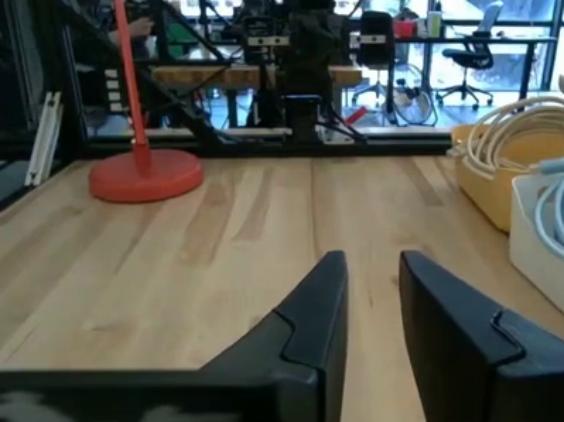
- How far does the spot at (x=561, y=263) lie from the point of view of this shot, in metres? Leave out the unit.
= 0.344
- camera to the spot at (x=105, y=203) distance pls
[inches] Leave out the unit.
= 23.7
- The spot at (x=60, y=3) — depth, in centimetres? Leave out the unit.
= 67.9
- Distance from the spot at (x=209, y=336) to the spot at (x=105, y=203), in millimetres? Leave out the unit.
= 309
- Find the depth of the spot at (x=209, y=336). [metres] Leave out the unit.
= 0.363
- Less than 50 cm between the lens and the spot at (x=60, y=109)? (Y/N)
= N.
